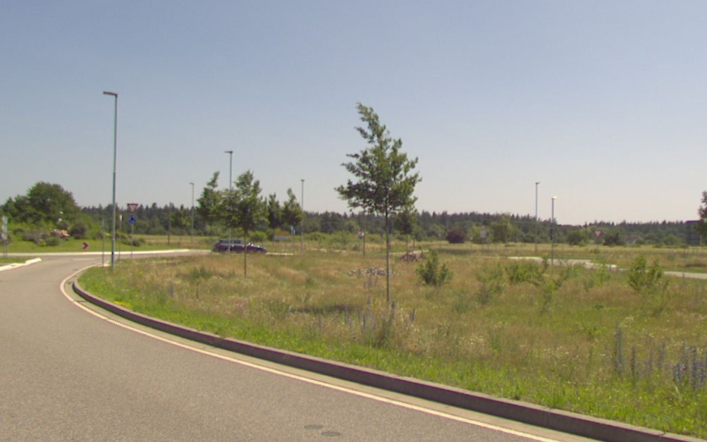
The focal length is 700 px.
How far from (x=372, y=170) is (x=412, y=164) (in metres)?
1.27

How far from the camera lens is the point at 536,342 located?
13867 mm

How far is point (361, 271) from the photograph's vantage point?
36.7 metres

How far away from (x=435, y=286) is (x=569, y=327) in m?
10.4

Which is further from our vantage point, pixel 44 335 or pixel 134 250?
pixel 134 250

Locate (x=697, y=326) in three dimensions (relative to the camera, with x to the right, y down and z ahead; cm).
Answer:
(775, 232, 1570)

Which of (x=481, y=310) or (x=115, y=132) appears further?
(x=115, y=132)

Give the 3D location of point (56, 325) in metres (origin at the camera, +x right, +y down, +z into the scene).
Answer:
(-5.83, 1.99, 13.97)

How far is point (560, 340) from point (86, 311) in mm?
11297

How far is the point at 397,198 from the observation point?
1897 cm

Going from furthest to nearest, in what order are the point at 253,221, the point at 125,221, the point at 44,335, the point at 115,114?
1. the point at 125,221
2. the point at 115,114
3. the point at 253,221
4. the point at 44,335

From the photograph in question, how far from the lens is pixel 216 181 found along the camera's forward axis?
138ft

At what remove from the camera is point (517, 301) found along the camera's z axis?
840 inches

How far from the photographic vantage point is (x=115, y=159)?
32263mm

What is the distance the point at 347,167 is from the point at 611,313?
8.01m

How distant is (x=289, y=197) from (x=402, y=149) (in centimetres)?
3495

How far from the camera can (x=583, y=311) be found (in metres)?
19.0

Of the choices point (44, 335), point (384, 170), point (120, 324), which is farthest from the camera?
point (384, 170)

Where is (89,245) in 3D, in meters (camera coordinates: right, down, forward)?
(-21.53, 1.93, 57.83)

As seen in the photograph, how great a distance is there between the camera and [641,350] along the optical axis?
1283 centimetres

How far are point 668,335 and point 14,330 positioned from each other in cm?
1272

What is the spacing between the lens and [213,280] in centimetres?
2782
